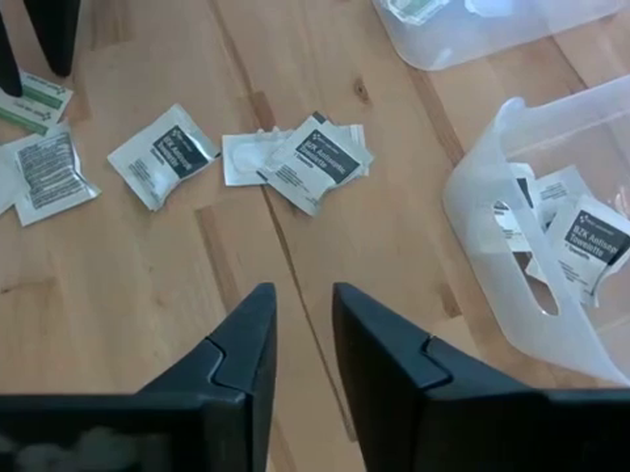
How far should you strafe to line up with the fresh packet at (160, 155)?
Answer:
0.081 meters left.
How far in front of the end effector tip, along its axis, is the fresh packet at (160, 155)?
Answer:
Roughly 0.171 meters.
